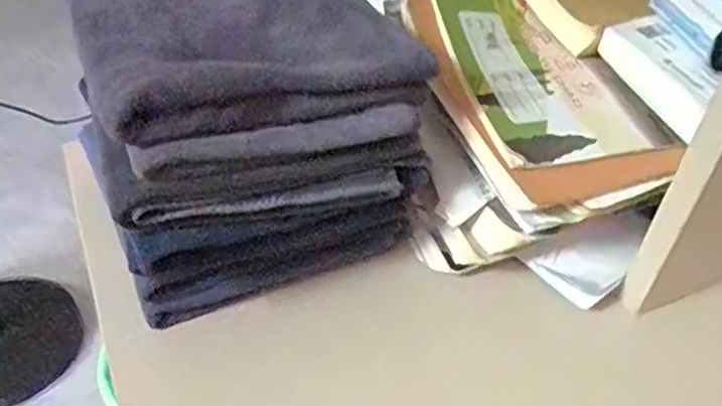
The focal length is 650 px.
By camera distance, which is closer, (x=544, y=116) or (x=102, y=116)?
(x=102, y=116)

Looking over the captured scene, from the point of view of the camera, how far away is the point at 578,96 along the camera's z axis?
1.376 feet

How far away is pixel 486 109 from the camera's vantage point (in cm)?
40.1

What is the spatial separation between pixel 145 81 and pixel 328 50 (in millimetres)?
105

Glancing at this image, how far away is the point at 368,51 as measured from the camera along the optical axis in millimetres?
367

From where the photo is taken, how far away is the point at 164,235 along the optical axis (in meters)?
0.332

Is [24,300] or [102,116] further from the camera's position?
[24,300]

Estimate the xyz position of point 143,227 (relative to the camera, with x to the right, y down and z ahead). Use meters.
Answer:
(-0.110, 0.012, 0.326)

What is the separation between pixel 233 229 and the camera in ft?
1.144

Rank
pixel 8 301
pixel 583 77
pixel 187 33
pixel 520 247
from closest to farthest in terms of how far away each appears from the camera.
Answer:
pixel 187 33
pixel 520 247
pixel 583 77
pixel 8 301

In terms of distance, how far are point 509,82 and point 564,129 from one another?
0.160 ft

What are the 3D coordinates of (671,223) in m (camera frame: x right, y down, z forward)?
(0.166, 0.011, 0.361)

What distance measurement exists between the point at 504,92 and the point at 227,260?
199mm

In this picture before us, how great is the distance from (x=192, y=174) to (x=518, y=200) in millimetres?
178

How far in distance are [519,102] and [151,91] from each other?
0.719ft

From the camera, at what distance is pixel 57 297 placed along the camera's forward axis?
4.252 ft

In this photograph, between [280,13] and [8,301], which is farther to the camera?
[8,301]

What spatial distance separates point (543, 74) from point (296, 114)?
0.176m

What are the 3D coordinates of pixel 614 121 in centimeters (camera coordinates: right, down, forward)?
(15.2, -4.9, 40.3)

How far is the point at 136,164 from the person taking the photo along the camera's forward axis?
313mm

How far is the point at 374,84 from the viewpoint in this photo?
35.5cm

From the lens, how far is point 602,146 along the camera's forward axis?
1.274ft

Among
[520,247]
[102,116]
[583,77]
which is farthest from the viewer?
[583,77]
